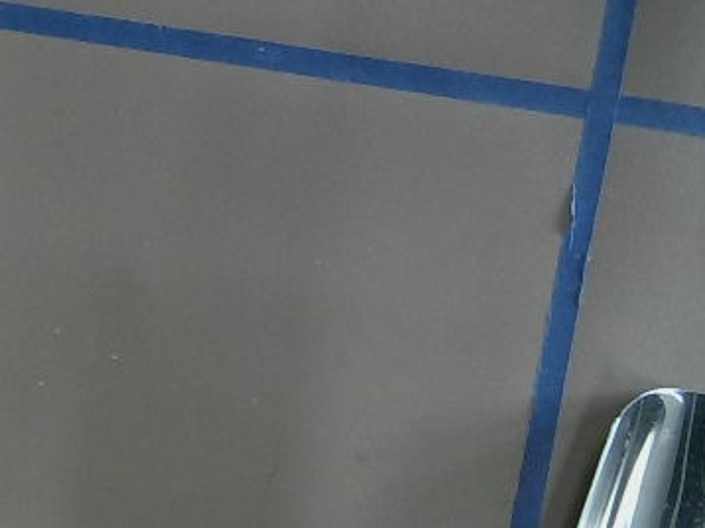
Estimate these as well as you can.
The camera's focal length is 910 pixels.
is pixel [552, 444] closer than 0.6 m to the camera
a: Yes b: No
a: Yes
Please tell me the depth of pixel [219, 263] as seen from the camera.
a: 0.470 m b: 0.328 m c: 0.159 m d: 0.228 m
b: 0.328 m
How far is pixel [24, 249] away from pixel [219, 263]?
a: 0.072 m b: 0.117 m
a: 0.072 m
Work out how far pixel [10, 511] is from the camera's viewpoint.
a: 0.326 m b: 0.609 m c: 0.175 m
a: 0.326 m
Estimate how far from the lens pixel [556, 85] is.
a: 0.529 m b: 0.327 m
b: 0.327 m
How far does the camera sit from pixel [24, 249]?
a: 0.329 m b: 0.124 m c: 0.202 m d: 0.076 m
a: 0.329 m
